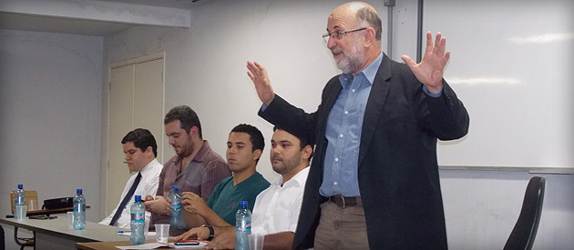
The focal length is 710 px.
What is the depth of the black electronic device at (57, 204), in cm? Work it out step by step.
Opposite edges: (42, 205), (73, 202)
Actual size ~ 23.5 cm
Size in the image = sqrt((73 - 42)**2 + (205 - 202)**2) = 31 px
Depth = focal length * actual size / size in the image = 710 * 23.5 / 31 = 538.2 cm
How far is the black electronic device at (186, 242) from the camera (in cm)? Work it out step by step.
Opposite edges: (173, 243), (199, 243)
Actual size ~ 11.7 cm
Size in the image = 199 - 173 = 26 px
Depth = focal length * actual size / size in the image = 710 * 11.7 / 26 = 319.5 cm
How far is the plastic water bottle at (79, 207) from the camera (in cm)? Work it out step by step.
Opposite edges: (79, 188), (79, 230)
Actual size ~ 25.3 cm
Size in the image = 230 - 188 = 42 px
Depth = focal length * actual size / size in the image = 710 * 25.3 / 42 = 427.7 cm
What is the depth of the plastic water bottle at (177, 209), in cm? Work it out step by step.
Opposite edges: (173, 184), (178, 228)
Actual size ~ 24.7 cm
Size in the image = sqrt((178 - 173)**2 + (228 - 184)**2) = 44 px
Depth = focal length * actual size / size in the image = 710 * 24.7 / 44 = 398.6 cm
